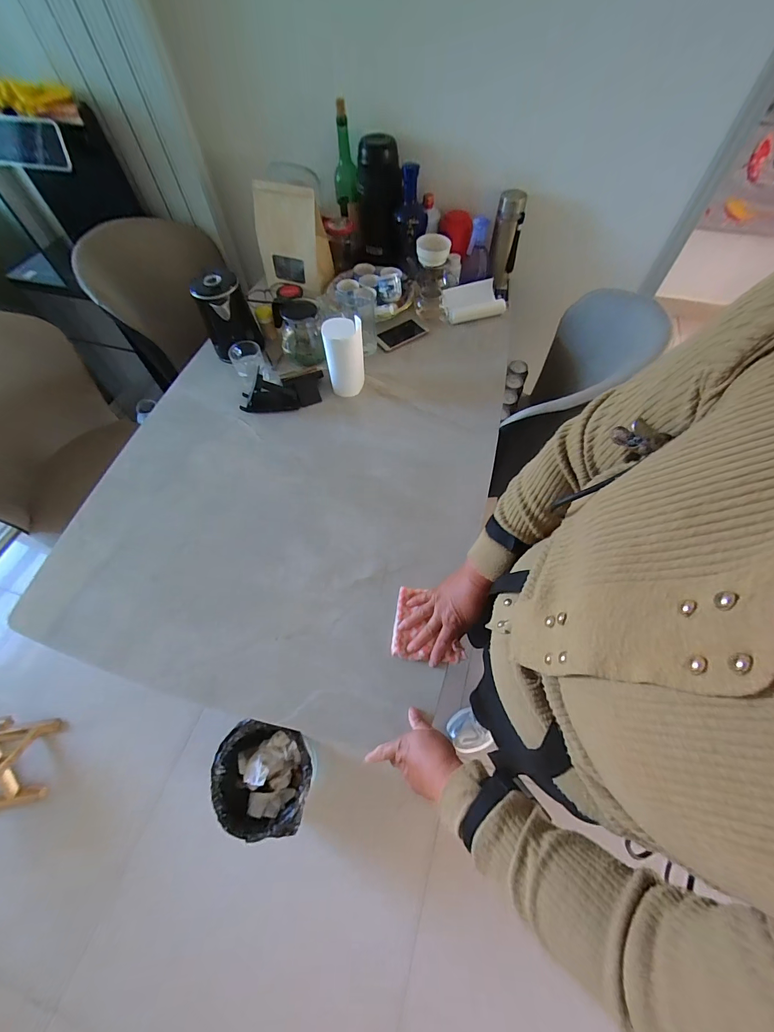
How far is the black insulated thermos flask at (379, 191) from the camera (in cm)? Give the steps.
Edges: (380, 133), (380, 265)
Actual size ≈ 35.2 cm
Size in pixels = 265 - 133 = 132 px
Focal length ≈ 370 px
Depth = focal length × actual size / size in pixels = 370 × 35.2 / 132 = 98.7 cm
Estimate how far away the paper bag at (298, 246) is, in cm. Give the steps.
Edges: (283, 183), (309, 297)
Actual size ≈ 31.7 cm
Size in pixels = √((309 - 283)² + (297 - 183)²) = 117 px
Depth = focal length × actual size / size in pixels = 370 × 31.7 / 117 = 100.2 cm
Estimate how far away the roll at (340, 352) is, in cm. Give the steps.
Edges: (340, 316), (346, 398)
Actual size ≈ 18.3 cm
Size in pixels = √((346 - 340)² + (398 - 316)²) = 82 px
Depth = focal length × actual size / size in pixels = 370 × 18.3 / 82 = 82.6 cm
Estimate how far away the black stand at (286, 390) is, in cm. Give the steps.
Edges: (240, 405), (321, 401)
Actual size ≈ 18.6 cm
Size in pixels = √((321 - 240)² + (405 - 401)²) = 81 px
Depth = focal length × actual size / size in pixels = 370 × 18.6 / 81 = 85.0 cm
